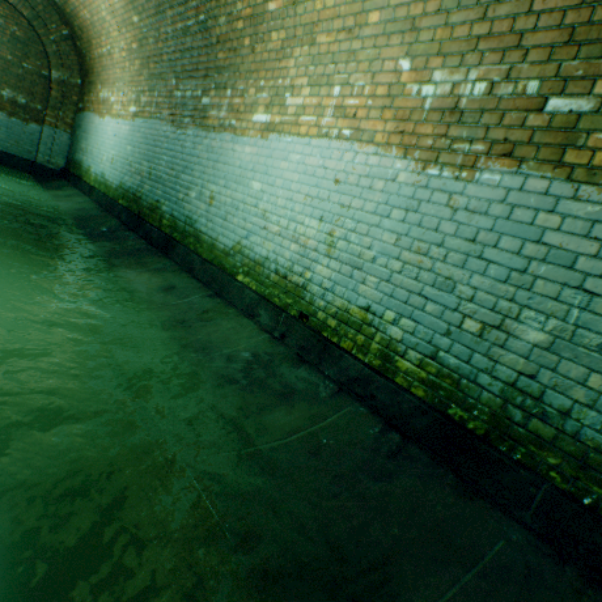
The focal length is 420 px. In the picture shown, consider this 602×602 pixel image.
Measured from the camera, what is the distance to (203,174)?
19.5 feet

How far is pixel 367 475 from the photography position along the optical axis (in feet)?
7.97

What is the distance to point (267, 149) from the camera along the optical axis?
480 centimetres

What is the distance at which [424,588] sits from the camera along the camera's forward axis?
181cm

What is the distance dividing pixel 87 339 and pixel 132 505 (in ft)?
6.67

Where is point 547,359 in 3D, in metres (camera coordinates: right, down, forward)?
(1.40, 0.33, 2.30)

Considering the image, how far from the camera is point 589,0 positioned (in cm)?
238

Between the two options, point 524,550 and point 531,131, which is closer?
point 524,550

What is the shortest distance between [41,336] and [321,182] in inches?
107

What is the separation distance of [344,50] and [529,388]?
10.9 feet

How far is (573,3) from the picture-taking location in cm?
244

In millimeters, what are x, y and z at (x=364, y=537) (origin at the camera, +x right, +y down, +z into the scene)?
(323, 1194, 2033)

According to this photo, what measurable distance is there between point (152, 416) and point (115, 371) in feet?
2.56

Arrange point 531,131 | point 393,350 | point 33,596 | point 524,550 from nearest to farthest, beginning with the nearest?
1. point 33,596
2. point 524,550
3. point 531,131
4. point 393,350

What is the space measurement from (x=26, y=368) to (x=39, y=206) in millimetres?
6796

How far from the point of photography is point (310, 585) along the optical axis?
1699 millimetres

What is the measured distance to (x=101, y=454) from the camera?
2.27m

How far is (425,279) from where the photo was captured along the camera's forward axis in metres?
2.99

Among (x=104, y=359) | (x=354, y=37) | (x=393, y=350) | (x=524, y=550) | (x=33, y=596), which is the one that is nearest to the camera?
(x=33, y=596)

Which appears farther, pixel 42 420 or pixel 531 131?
pixel 531 131

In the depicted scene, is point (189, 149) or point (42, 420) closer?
point (42, 420)

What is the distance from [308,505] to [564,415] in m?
1.47

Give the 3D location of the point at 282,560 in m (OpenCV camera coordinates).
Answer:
(-0.08, 1.15, 1.78)
